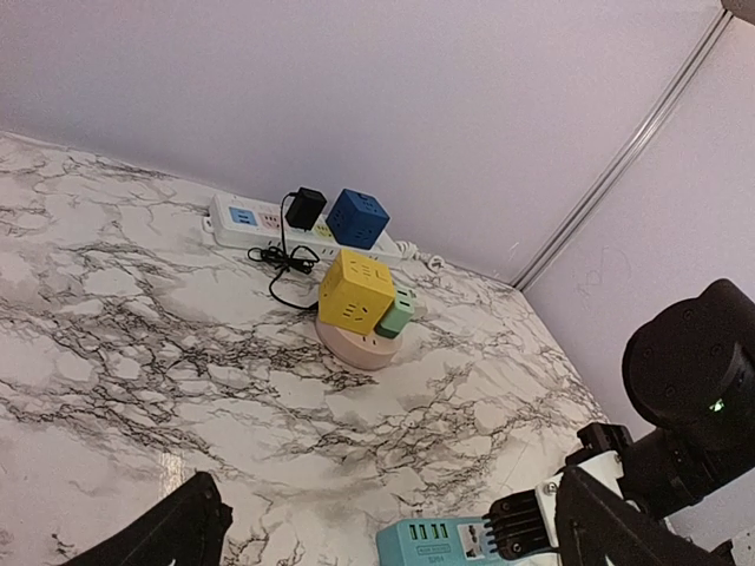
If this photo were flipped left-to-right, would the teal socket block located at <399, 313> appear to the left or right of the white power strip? left
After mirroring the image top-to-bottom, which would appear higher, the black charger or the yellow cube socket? the yellow cube socket
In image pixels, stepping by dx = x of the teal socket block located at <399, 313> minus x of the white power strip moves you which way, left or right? right
